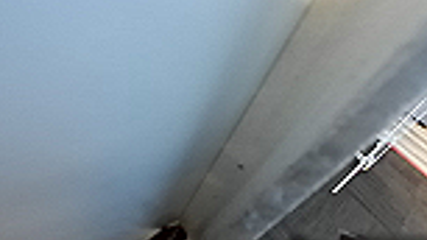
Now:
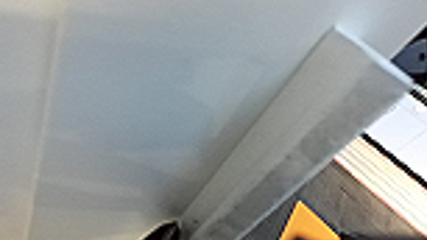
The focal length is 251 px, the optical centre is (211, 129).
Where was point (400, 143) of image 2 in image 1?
out of view
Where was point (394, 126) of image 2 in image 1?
out of view
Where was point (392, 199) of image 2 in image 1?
out of view
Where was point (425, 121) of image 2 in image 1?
out of view
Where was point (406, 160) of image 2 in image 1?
out of view
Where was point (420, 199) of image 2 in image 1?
out of view
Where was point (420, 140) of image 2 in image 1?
out of view
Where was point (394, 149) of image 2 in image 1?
out of view
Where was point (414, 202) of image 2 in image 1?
out of view
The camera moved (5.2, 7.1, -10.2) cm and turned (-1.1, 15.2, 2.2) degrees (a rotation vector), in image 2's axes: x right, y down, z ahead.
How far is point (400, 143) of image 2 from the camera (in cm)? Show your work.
Match in image 1: out of view, so can't triangulate
Depth by eye ≈ 315.7 cm
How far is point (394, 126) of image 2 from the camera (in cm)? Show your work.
Match in image 1: out of view, so can't triangulate
Depth by eye ≈ 317.6 cm
